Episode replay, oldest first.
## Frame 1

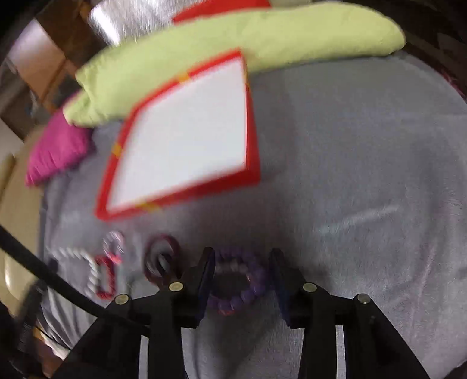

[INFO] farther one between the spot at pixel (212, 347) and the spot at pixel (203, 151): the spot at pixel (203, 151)
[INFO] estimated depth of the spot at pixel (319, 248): 136 mm
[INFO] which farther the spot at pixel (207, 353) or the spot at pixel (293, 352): the spot at pixel (207, 353)
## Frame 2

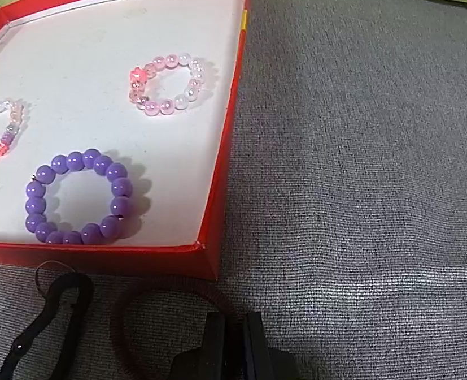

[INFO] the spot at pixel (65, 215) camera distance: 148 mm
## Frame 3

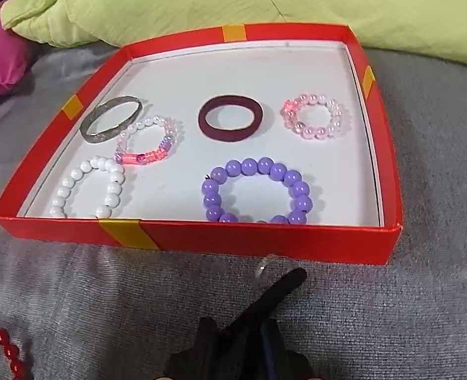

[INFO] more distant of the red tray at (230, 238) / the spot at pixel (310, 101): the spot at pixel (310, 101)
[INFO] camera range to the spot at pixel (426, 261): 127 mm
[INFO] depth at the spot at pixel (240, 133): 201 mm
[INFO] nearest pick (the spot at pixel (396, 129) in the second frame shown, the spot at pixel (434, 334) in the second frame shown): the spot at pixel (434, 334) in the second frame shown
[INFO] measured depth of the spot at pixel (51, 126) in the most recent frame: 244 mm
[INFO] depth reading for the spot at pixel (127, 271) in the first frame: 202 mm
